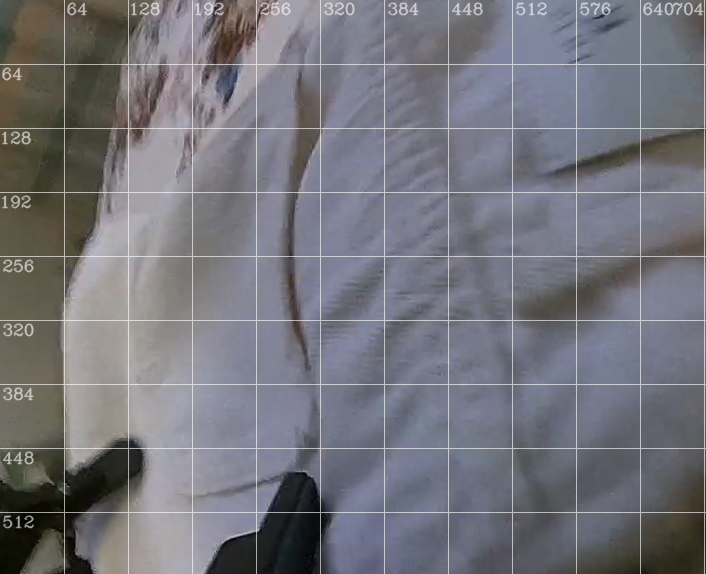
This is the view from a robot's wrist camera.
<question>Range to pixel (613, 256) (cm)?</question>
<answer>7.7</answer>
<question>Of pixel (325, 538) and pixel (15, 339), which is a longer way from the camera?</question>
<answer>pixel (15, 339)</answer>
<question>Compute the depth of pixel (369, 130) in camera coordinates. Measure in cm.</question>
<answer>12.1</answer>
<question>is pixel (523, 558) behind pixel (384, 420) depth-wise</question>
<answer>no</answer>
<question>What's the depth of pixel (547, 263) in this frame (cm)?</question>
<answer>8.4</answer>
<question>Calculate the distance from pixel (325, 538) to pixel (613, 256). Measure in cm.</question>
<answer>7.2</answer>
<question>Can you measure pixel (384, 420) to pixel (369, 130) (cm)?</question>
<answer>6.1</answer>
